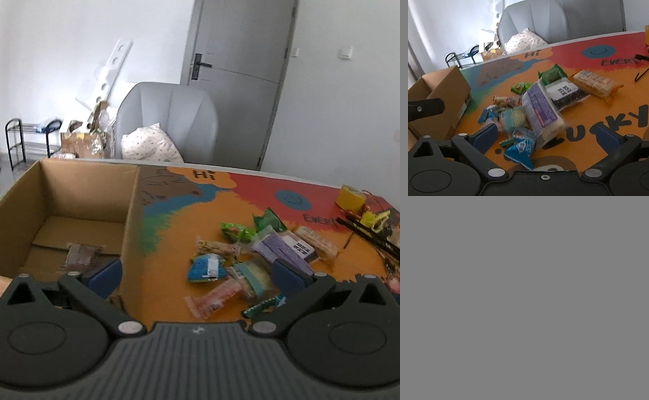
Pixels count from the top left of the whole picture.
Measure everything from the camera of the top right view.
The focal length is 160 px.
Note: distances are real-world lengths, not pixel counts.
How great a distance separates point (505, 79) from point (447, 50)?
242.7 cm

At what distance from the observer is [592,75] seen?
0.969ft

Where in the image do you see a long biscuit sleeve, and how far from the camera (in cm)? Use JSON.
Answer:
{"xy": [596, 84], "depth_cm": 27.4}

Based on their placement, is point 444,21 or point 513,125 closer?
point 513,125

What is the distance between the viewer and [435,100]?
0.519 ft

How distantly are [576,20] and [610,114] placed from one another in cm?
184.6

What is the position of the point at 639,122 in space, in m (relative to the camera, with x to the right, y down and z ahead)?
(0.163, 0.040, 0.205)

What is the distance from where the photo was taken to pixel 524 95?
0.299 metres

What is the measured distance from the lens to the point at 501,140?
10.75 inches

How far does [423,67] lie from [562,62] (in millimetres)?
2991

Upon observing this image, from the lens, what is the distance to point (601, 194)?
0.045 metres

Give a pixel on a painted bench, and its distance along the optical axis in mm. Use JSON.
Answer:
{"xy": [640, 94], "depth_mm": 244}

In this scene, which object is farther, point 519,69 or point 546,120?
point 519,69

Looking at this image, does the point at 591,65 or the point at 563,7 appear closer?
the point at 591,65

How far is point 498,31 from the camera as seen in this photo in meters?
1.073

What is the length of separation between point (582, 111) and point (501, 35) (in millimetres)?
958

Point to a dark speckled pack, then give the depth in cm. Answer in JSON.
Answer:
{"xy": [564, 93], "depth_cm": 27.3}

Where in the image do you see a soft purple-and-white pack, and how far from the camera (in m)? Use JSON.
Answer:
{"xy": [540, 110], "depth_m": 0.244}

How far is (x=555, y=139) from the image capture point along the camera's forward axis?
24.3cm

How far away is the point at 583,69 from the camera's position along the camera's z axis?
370 mm

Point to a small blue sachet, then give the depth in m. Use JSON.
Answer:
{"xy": [522, 148], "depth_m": 0.213}

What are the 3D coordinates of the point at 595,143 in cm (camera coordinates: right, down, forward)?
(9.2, 6.5, 21.1)
